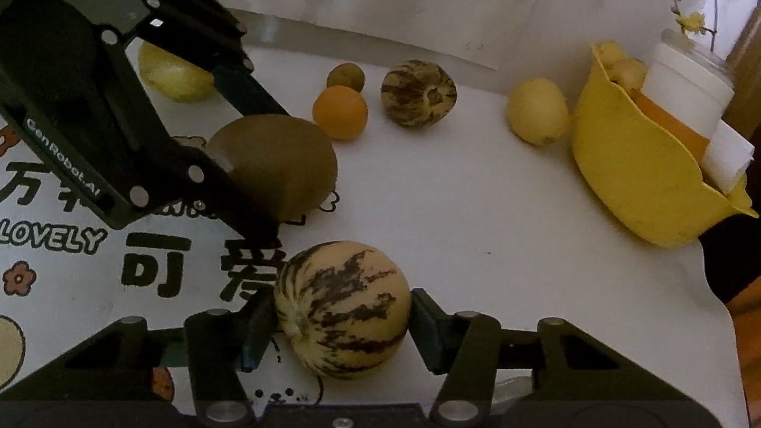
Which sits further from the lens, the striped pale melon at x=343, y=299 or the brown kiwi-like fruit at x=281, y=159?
For the brown kiwi-like fruit at x=281, y=159 versus the striped pale melon at x=343, y=299, the deeper object is the brown kiwi-like fruit.
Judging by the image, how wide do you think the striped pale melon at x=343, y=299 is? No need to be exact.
The width of the striped pale melon at x=343, y=299 is 43mm.
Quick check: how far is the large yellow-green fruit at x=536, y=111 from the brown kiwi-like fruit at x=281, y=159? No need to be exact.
Straight-line distance, the large yellow-green fruit at x=536, y=111 to the brown kiwi-like fruit at x=281, y=159: 229mm.
